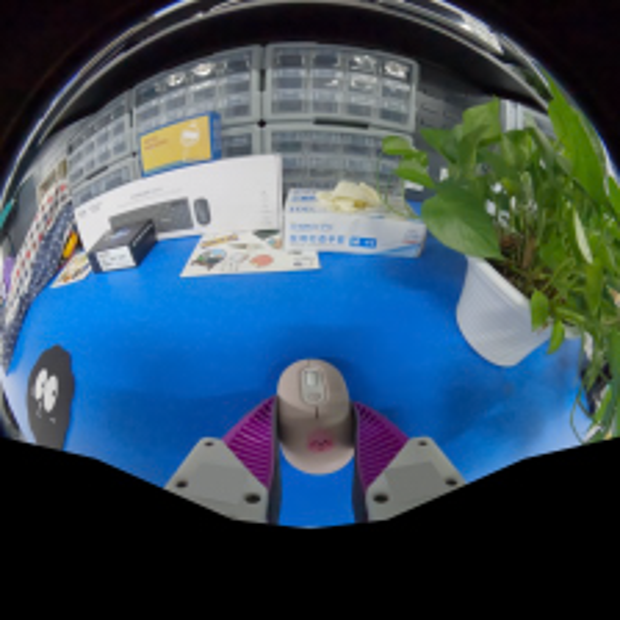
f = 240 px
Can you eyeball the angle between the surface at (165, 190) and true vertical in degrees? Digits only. 2
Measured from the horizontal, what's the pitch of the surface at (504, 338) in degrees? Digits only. 79
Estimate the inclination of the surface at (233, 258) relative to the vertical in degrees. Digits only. 88
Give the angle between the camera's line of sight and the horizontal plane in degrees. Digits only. 45
